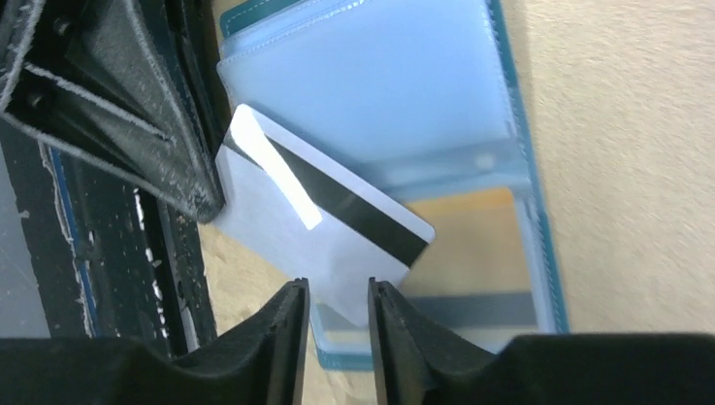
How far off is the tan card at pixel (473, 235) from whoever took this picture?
14.4 centimeters
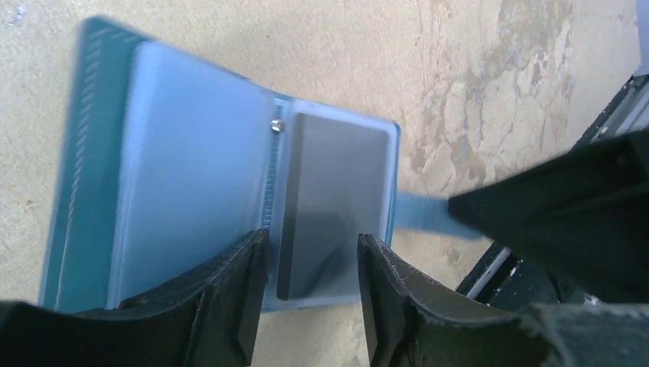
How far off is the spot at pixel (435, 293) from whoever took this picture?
7.9 centimeters
